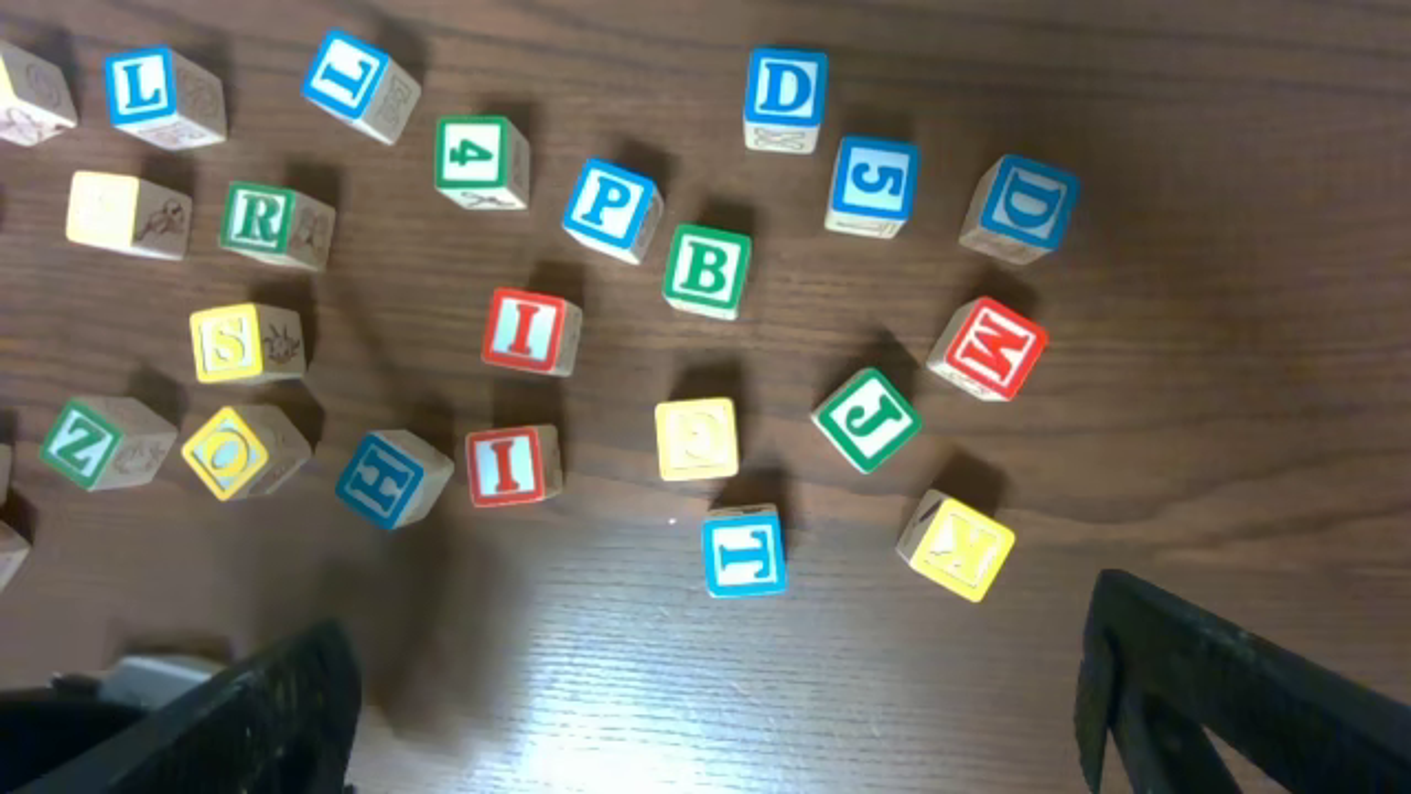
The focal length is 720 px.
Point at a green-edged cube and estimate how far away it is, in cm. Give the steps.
Position in the image: (865, 417)
Edges: (840, 389), (896, 451)
Span in pixels = √((896 - 840)² + (451 - 389)²) = 84 px
Actual span ≈ 3.2 cm
Depth = focal length · actual span / span in pixels = 720 · 3.2 / 84 = 27.4 cm
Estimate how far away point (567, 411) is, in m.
0.313
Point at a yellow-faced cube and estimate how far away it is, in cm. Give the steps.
Position in the image: (697, 453)
Edges: (693, 400), (700, 477)
Span in pixels = √((700 - 693)² + (477 - 400)²) = 77 px
Actual span ≈ 3.0 cm
Depth = focal length · actual span / span in pixels = 720 · 3.0 / 77 = 28.1 cm
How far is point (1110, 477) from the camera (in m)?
0.293
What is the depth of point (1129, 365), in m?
0.293
